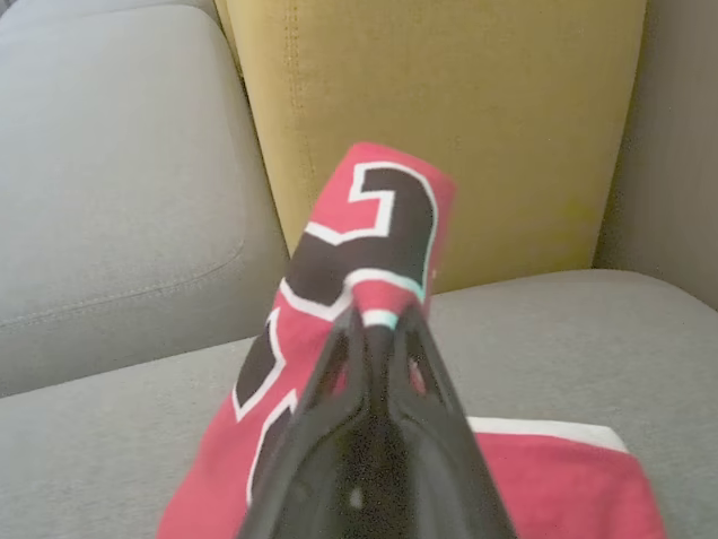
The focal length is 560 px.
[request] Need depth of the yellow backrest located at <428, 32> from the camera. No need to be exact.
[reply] 39 cm
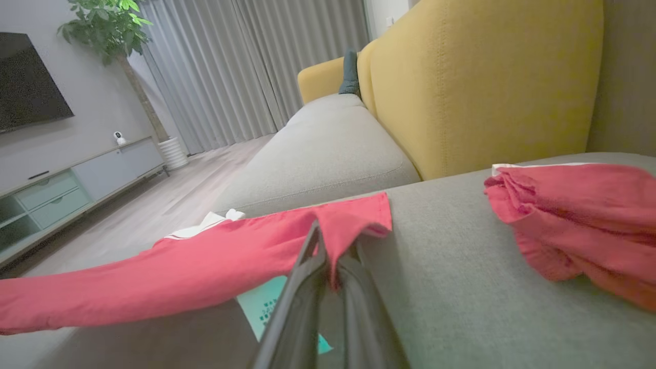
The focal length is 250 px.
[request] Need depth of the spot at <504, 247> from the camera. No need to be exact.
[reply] 23 cm
